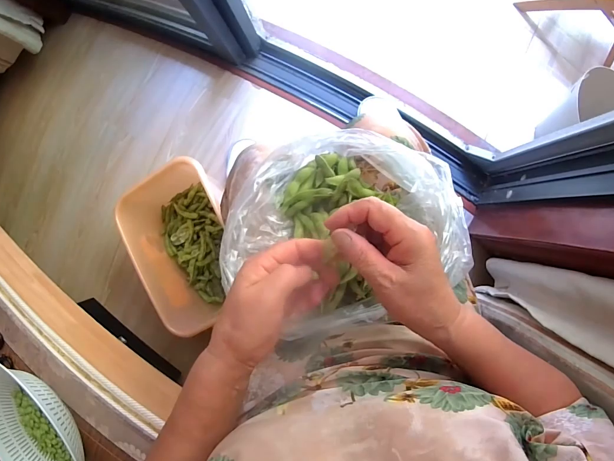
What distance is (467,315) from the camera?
0.894 ft

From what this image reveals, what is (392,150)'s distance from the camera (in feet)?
1.172

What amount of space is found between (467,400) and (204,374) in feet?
0.694

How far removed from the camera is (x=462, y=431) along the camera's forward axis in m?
0.200

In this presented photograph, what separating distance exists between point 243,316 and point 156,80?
89.7 cm

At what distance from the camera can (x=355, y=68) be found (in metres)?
0.845

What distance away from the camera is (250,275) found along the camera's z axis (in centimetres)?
29.2

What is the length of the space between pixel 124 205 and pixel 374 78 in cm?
65.8

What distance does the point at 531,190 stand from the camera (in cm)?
57.5

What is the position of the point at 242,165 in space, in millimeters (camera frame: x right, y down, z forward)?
(-80, -80, 439)

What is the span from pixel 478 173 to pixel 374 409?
2.548 ft

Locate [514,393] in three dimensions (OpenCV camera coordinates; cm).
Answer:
(19.2, 14.8, 26.9)

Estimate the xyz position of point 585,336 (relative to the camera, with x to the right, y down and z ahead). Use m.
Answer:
(0.362, 0.133, 0.353)

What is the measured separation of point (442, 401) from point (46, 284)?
0.714m

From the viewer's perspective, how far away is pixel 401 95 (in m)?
0.831

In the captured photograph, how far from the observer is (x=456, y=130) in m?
0.806

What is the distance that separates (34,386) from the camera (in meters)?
0.354
